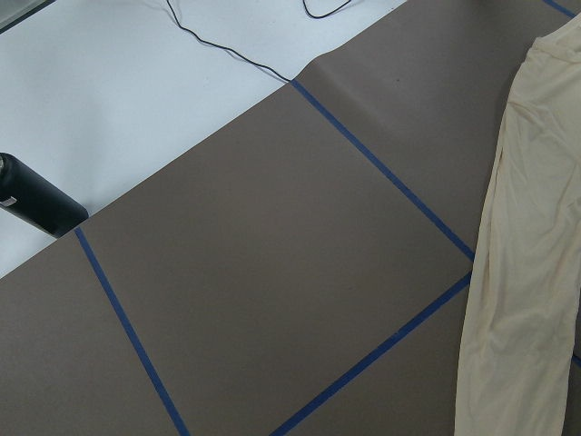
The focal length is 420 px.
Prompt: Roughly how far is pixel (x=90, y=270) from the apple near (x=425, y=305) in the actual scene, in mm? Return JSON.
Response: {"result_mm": null}

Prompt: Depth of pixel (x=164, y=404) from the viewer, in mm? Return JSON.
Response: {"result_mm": 506}

